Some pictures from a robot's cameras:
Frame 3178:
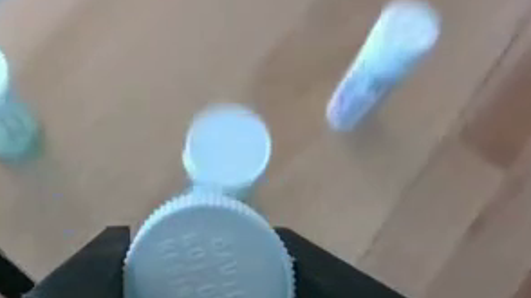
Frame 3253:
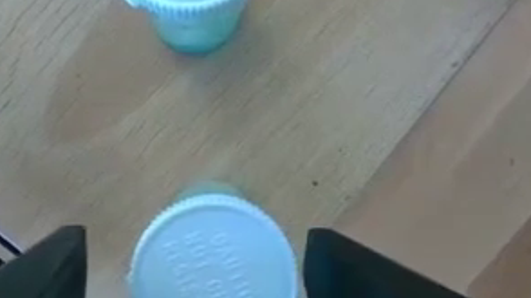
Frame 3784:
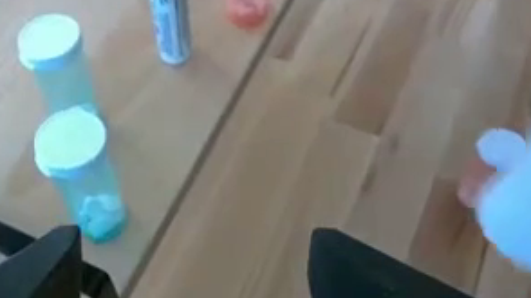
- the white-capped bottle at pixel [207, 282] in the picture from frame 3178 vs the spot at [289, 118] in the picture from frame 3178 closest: the white-capped bottle at pixel [207, 282] in the picture from frame 3178
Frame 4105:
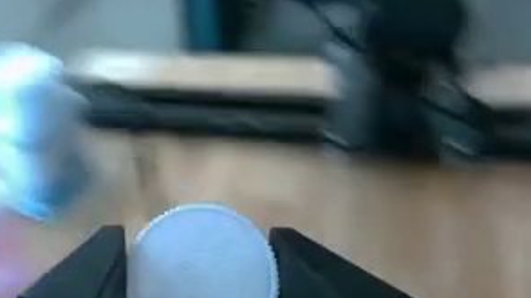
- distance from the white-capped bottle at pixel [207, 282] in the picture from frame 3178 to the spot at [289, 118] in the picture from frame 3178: 0.169 m
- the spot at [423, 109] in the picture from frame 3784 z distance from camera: 0.476 m
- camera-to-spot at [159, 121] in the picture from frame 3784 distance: 0.279 m
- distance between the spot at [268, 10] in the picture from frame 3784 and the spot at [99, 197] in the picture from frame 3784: 0.151 m
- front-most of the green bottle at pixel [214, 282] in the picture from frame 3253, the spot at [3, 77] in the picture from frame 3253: the green bottle at pixel [214, 282] in the picture from frame 3253
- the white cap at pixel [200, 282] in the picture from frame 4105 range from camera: 0.098 m
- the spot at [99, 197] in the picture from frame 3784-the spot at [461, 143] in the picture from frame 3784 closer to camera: the spot at [99, 197] in the picture from frame 3784
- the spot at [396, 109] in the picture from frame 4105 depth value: 0.576 m
